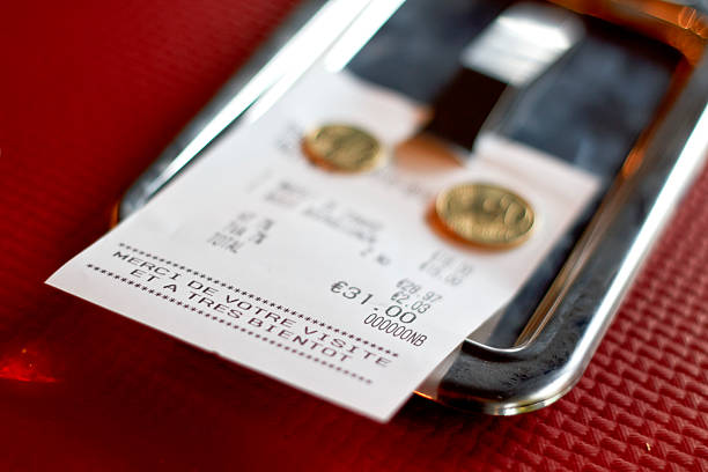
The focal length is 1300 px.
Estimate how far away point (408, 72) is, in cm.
37.0
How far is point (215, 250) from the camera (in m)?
0.289
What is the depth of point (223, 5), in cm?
38.7
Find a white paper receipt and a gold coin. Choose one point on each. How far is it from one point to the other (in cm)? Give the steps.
White paper receipt: at (325, 250), depth ≈ 29.7 cm
Gold coin: at (485, 214), depth ≈ 31.7 cm
Gap in the image plane ≈ 3.9 cm
Depth gap = 31.7 - 29.7 = 2.0 cm
Straight-line distance = √(gap in the image plane² + depth gap²) = √(3.9² + 2.0²) = 4.4 cm
